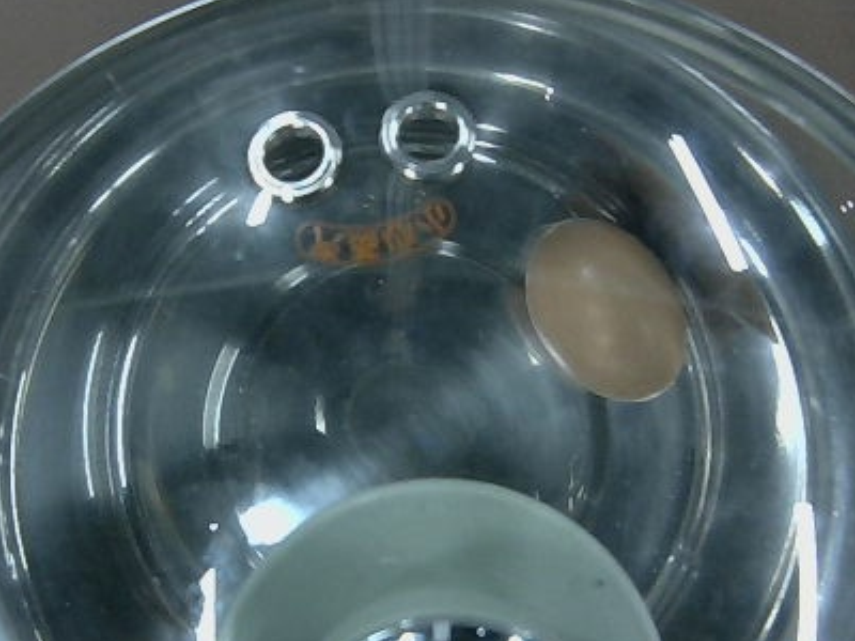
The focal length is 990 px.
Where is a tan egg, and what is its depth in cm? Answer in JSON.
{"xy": [605, 310], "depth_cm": 26.6}
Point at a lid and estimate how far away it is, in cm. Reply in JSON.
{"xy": [345, 233], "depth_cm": 26.9}
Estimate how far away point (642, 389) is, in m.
0.271
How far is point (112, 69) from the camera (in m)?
0.193
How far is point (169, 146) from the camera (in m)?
0.222
